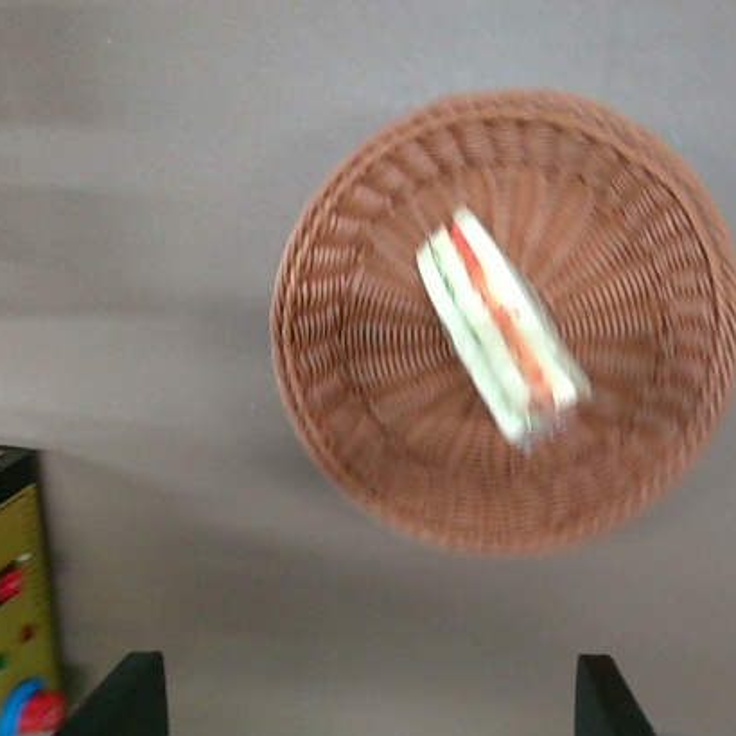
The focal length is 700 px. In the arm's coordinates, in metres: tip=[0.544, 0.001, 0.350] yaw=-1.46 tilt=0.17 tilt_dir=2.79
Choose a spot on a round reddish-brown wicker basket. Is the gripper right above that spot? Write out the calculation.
Round reddish-brown wicker basket: at (596, 210)
Where the gripper would land: (443, 363)
Gap right in the picture ≈ 0.100 m
Gap up in the picture ≈ 0.102 m
Picture right, in the arm's axes = (cos(yaw), sin(yaw)) = (cos(-1.46), sin(-1.46)) = (0.111, -0.994)
Picture up, in the arm's axes = (-sin(yaw), cos(yaw)) = (0.994, 0.111)
Move = gap right × picture right + gap up × picture up = 0.100 × (0.111, -0.994) + 0.102 × (0.994, 0.111) = (0.112, -0.088) m
Target = tip + move = (0.544, 0.001) + (0.112, -0.088) = (0.656, -0.087) m
Length of the move = √(0.112² + (-0.088)²) = 0.142 m
Lined up (within 0.02 m)? 0.142 ≥ 0.02, so no
